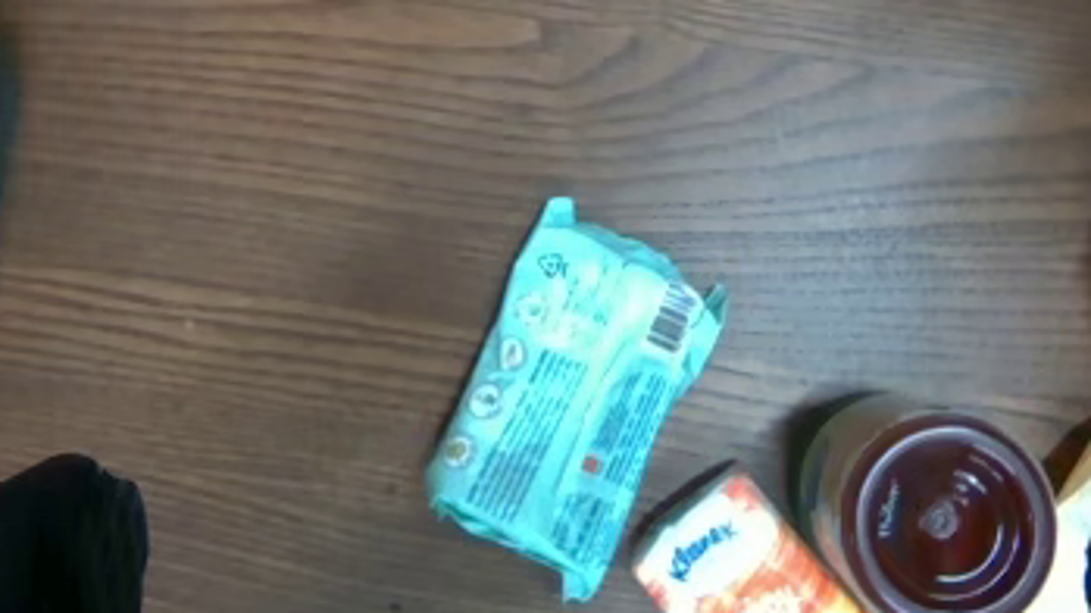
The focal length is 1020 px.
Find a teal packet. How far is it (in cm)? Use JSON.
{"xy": [598, 345], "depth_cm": 36.5}
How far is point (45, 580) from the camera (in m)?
0.083
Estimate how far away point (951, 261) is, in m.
0.390
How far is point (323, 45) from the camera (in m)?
0.405
